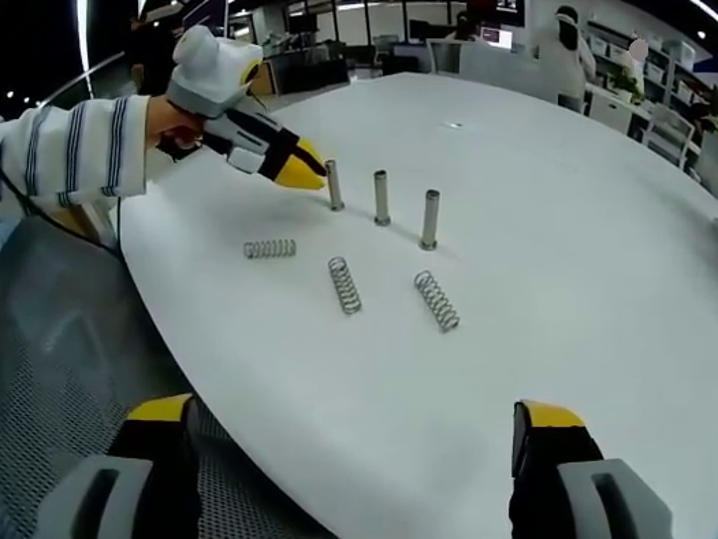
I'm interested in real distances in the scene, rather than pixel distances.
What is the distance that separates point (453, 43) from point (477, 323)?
7.863ft

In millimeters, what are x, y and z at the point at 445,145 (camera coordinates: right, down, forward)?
(143, -205, 434)

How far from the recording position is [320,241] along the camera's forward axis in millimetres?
289

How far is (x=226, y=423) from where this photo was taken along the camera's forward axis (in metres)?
0.167

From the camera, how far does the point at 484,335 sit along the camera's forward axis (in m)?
0.200

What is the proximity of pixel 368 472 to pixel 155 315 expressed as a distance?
24.6 centimetres

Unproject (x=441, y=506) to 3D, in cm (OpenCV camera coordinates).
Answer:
(5.0, 13.8, 12.2)

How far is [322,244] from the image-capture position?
0.286 meters

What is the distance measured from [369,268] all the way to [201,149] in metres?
0.566

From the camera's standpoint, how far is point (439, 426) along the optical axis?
0.522 ft

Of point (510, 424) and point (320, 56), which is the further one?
point (320, 56)

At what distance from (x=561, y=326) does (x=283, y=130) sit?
1.059 feet

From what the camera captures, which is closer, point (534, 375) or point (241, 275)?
point (534, 375)

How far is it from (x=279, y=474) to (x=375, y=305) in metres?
0.144

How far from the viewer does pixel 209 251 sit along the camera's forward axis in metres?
0.297

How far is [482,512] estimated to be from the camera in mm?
115

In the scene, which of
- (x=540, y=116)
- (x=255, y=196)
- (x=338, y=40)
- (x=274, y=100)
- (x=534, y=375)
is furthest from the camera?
(x=338, y=40)

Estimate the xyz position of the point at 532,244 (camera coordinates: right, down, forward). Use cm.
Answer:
(18.1, -2.7, 26.2)

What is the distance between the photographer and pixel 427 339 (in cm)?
20.4

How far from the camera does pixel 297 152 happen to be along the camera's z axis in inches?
11.01

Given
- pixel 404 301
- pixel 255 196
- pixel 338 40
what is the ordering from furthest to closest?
pixel 338 40 > pixel 255 196 > pixel 404 301

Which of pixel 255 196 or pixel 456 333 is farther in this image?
pixel 255 196

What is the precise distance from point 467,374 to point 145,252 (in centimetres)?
39.9
